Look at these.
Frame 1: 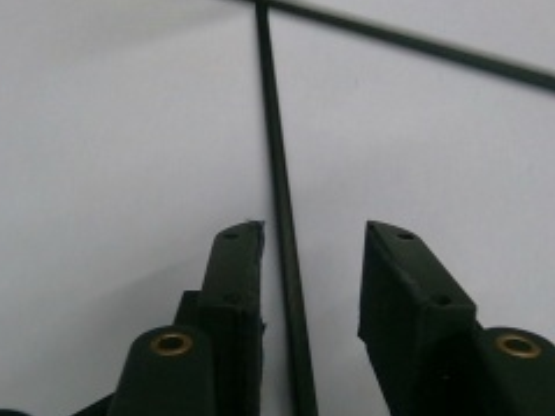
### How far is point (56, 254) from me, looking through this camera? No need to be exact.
Approx. 140 mm

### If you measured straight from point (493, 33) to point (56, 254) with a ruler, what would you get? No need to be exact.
Approx. 178 mm

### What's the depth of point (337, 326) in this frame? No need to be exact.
Approx. 135 mm

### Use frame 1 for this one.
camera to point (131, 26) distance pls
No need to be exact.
Approx. 187 mm

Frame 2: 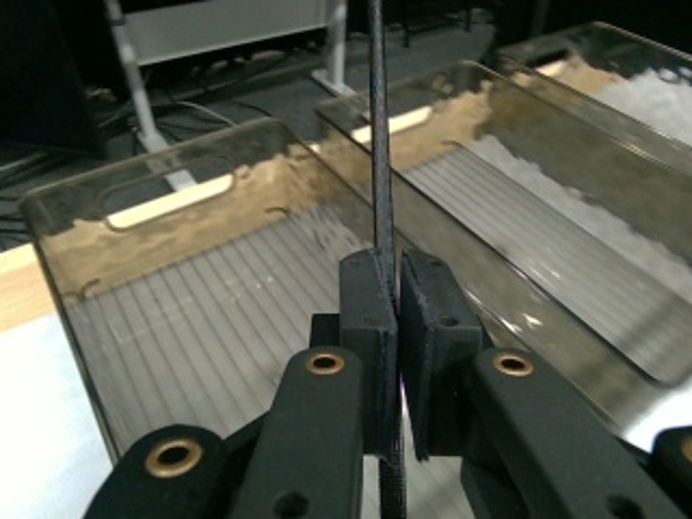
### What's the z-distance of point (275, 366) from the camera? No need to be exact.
Approx. 264 mm

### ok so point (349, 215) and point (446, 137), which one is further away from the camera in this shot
Point (446, 137)

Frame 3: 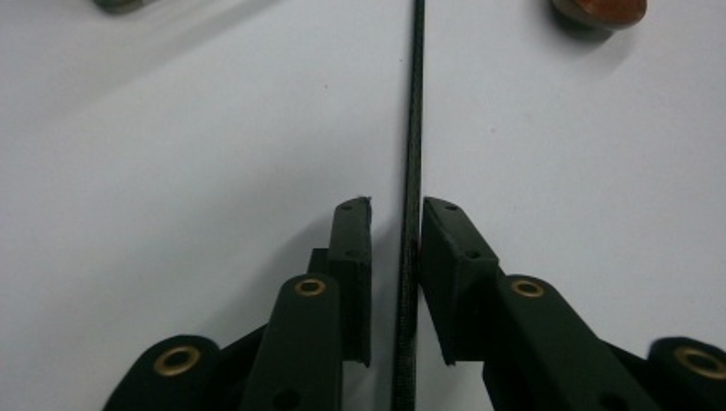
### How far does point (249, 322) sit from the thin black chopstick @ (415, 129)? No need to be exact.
Approx. 86 mm

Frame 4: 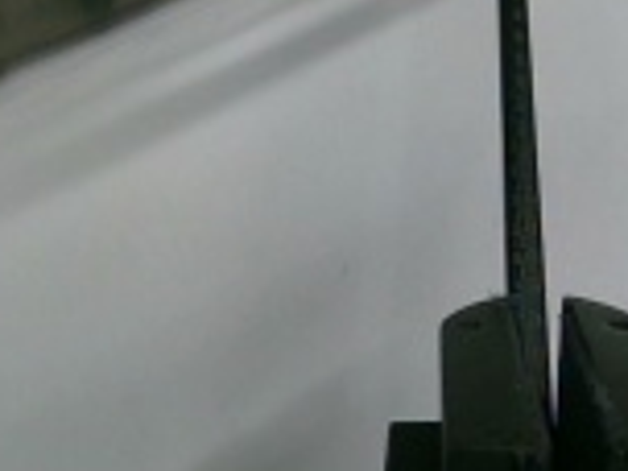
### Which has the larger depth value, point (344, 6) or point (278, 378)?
Point (344, 6)

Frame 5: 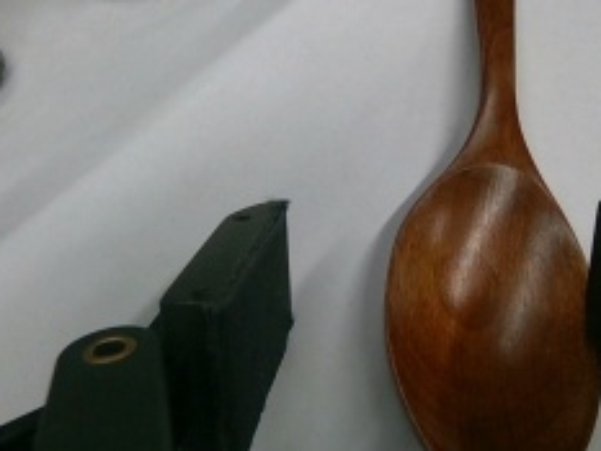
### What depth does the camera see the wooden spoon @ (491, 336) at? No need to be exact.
Approx. 85 mm

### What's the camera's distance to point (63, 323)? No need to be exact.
Approx. 115 mm

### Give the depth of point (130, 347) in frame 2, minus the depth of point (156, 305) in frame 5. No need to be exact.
153 mm

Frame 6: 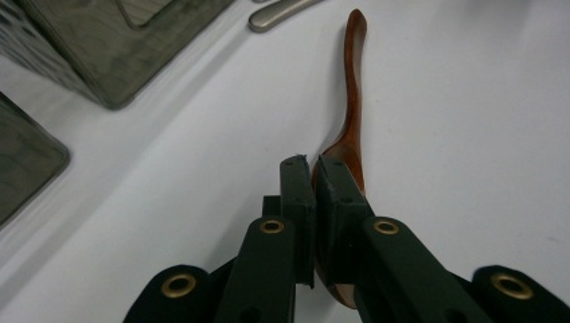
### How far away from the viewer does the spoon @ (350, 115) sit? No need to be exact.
Approx. 152 mm

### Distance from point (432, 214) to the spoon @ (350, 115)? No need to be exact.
Approx. 63 mm

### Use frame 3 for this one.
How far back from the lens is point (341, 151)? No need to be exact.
Approx. 132 mm

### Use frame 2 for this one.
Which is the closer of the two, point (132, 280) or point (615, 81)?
Point (132, 280)

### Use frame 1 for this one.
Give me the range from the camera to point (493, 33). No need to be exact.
Approx. 200 mm

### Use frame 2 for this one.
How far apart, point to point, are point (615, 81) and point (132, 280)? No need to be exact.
Approx. 483 mm

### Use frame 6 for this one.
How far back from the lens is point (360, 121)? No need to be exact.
Approx. 157 mm

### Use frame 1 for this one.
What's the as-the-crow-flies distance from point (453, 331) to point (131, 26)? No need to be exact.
Approx. 162 mm

